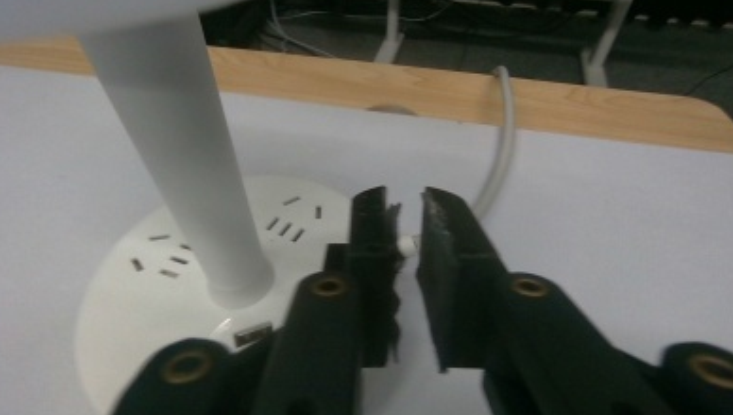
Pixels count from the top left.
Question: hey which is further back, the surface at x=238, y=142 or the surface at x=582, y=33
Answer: the surface at x=582, y=33

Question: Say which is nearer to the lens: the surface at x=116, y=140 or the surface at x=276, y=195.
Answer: the surface at x=276, y=195

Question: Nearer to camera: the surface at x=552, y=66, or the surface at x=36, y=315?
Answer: the surface at x=36, y=315

